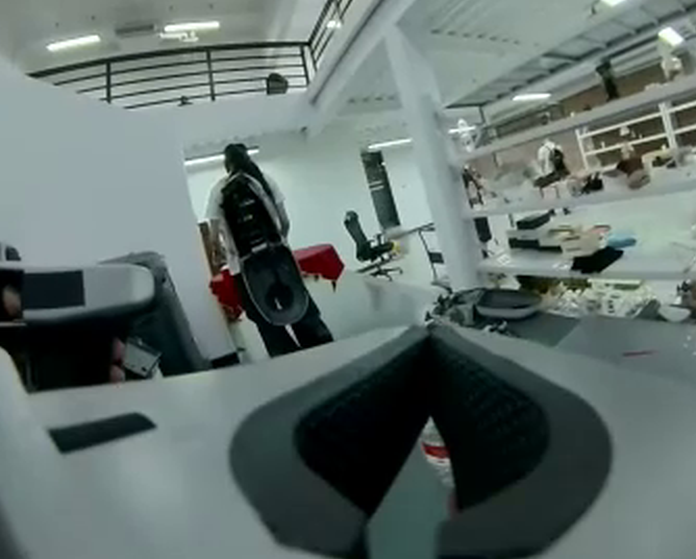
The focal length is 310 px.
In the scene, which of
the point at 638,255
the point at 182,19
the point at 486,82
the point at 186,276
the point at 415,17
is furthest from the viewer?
the point at 182,19

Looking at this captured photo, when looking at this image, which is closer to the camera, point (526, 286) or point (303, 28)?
point (526, 286)

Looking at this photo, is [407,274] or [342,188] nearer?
[407,274]

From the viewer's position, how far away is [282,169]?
537.6 cm

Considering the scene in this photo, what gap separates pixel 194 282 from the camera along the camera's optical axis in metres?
2.67

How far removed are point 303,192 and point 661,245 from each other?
17.119ft

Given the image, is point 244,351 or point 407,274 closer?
point 244,351

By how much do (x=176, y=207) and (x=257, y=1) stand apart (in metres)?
5.97

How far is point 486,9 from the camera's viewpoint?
2.06 metres

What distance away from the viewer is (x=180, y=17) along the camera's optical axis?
17.383 feet

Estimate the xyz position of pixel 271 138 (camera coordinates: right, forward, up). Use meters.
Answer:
(-1.431, 5.234, 2.370)

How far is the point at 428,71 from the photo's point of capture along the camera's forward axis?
6.653 ft

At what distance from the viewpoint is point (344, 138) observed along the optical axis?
5.62 meters

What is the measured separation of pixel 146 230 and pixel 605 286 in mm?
3538

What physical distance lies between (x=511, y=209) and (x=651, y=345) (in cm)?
115.8

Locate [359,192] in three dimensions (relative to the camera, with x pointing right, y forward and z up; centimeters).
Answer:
(18.2, 583.8, 160.7)

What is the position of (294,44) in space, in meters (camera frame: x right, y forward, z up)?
(-0.991, 3.921, 3.383)

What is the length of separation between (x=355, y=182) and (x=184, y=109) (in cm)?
318.7

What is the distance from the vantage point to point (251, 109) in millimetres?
4022

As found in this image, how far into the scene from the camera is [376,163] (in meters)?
7.57

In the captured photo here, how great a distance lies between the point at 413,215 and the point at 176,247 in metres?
6.46

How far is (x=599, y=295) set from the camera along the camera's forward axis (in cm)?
180.8

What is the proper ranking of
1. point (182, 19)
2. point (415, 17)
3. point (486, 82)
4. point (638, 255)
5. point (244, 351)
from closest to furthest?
point (638, 255), point (486, 82), point (415, 17), point (244, 351), point (182, 19)
